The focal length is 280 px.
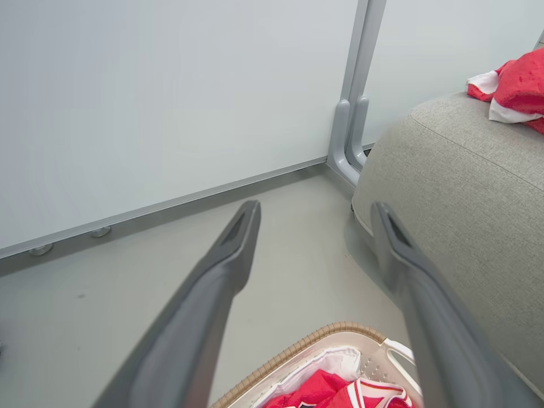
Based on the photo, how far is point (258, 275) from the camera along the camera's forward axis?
56.7 cm

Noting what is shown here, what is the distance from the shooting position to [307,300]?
526mm

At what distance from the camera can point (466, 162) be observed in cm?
33.5

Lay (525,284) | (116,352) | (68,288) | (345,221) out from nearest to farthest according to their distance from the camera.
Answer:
1. (525,284)
2. (116,352)
3. (68,288)
4. (345,221)

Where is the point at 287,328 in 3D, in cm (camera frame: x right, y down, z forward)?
(2.7, 22.3, 48.5)

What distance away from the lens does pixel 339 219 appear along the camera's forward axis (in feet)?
2.28

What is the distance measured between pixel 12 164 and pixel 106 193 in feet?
0.44

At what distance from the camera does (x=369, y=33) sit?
59.0 centimetres

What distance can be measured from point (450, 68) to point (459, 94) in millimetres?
460

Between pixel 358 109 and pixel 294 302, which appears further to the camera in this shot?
pixel 358 109

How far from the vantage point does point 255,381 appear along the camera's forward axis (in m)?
0.30

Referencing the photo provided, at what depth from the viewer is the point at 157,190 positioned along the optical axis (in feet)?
1.91

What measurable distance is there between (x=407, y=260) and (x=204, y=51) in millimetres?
500

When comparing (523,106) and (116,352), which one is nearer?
(523,106)

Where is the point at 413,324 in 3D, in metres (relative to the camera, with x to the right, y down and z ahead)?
(0.041, 0.035, 0.073)

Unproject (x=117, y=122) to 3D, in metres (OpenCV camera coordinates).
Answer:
(-0.248, -0.132, 0.477)

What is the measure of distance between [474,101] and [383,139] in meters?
0.15

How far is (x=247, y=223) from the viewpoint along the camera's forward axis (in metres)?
0.10

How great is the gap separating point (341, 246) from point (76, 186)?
0.53 metres

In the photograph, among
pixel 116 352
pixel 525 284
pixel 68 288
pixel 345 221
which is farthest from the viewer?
pixel 345 221

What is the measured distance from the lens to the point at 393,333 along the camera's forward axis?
0.47 m

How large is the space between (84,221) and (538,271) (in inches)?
28.05

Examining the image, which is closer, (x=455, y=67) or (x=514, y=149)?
(x=514, y=149)
